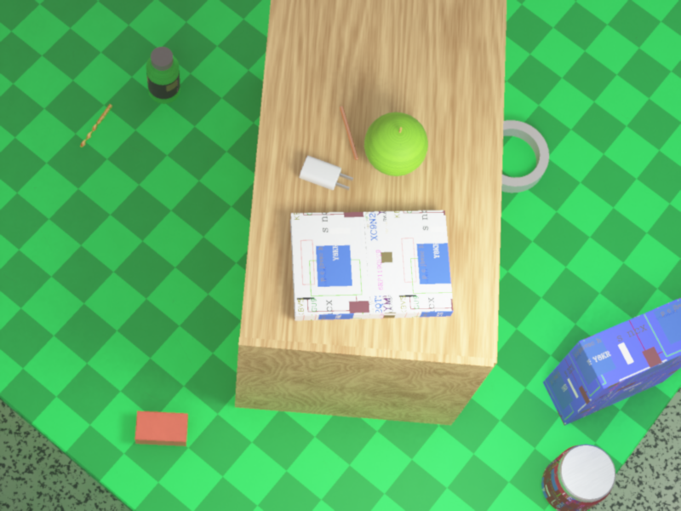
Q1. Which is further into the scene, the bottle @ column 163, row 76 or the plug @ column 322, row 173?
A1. bottle

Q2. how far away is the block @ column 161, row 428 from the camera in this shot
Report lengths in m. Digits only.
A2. 1.81

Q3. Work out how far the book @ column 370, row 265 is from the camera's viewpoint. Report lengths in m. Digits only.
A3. 1.60

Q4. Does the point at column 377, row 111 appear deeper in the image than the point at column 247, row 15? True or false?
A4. false

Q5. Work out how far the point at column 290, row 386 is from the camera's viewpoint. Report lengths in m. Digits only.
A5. 1.73

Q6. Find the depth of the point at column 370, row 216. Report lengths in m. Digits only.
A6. 1.62

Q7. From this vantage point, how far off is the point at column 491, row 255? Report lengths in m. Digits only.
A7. 1.64

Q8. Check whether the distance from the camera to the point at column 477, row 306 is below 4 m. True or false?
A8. true

